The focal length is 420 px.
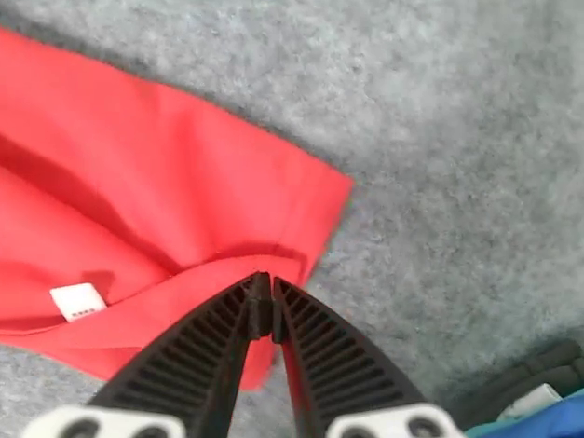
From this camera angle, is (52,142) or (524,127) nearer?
(52,142)

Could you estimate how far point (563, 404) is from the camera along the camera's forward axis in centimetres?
17.0

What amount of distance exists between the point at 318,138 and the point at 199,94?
0.05 meters

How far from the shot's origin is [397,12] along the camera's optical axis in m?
0.16

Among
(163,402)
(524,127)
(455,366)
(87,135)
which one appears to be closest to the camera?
(163,402)

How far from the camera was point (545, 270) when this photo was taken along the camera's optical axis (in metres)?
0.20

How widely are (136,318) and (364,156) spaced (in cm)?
11.2

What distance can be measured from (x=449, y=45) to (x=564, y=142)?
67mm

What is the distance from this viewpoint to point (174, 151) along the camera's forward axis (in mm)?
155

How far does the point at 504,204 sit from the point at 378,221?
0.06 meters

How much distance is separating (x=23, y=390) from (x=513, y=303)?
22.8 centimetres

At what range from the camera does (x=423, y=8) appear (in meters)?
0.16

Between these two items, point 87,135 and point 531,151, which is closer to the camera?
point 87,135

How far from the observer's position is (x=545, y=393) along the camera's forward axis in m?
0.19

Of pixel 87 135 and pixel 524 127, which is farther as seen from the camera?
pixel 524 127

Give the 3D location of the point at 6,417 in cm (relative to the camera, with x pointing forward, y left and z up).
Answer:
(19.3, 13.1, -9.1)

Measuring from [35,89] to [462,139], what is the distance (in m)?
0.16

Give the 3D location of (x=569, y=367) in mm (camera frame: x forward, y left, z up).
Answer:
(190, -127, -68)

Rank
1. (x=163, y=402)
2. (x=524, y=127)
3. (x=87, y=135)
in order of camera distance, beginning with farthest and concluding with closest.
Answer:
(x=524, y=127) > (x=87, y=135) > (x=163, y=402)

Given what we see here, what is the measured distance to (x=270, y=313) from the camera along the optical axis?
12.2 centimetres

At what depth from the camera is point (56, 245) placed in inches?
6.13

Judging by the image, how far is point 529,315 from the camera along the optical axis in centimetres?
20.1

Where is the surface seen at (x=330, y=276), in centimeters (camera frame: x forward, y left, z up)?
(18.8, -1.7, -2.6)
